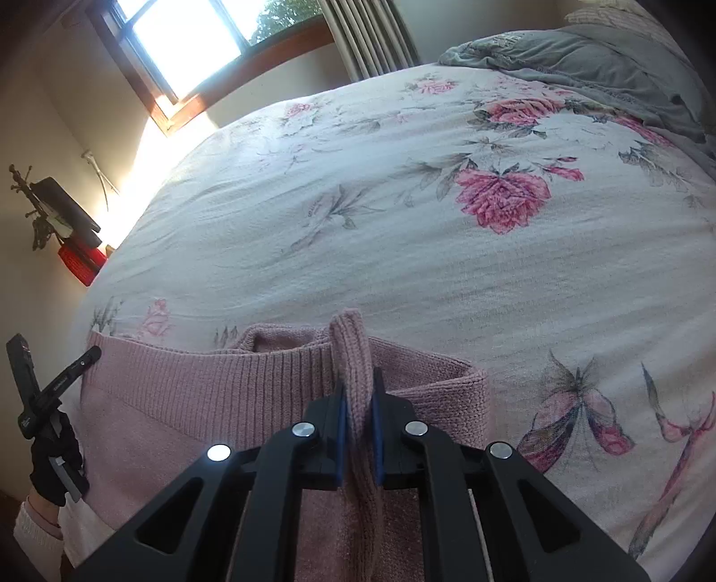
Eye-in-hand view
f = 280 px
[request] Depth estimate for the point at [260, 147], please.
[reply] The depth of the point at [260, 147] is 60.0 cm.
[request] Depth estimate for the point at [578, 325], please.
[reply] The depth of the point at [578, 325] is 12.9 cm.
[request] Depth estimate for the point at [485, 516], please.
[reply] The depth of the point at [485, 516] is 5.2 cm.
[request] Depth estimate for the point at [431, 250], please.
[reply] The depth of the point at [431, 250] is 20.5 cm.
[request] Depth estimate for the point at [571, 271], please.
[reply] The depth of the point at [571, 271] is 14.5 cm.
[request] Depth estimate for the point at [206, 342], please.
[reply] The depth of the point at [206, 342] is 26.7 cm.
[request] depth of the point at [234, 161]
[reply] Measured from the camera, the point at [234, 161] is 58.7 cm away.
